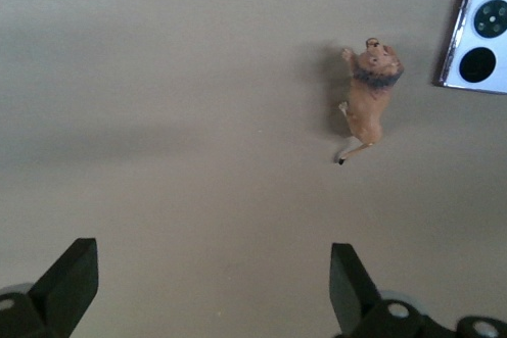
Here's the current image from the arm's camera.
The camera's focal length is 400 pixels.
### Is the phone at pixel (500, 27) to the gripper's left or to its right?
Right

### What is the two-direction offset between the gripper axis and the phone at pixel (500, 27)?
Right 22.7 centimeters; up 12.1 centimeters

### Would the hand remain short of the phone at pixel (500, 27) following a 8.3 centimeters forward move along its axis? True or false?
True

